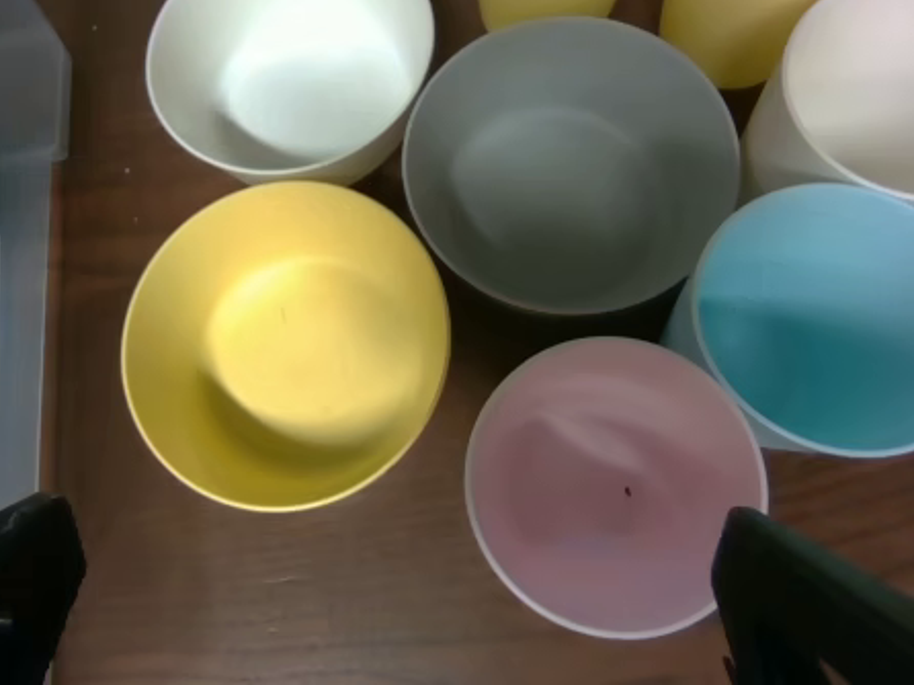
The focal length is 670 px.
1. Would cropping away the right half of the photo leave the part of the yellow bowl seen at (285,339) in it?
yes
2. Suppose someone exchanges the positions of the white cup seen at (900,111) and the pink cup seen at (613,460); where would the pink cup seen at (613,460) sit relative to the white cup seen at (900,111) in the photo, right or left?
right
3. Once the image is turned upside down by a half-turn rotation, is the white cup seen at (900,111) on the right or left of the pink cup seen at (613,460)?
left
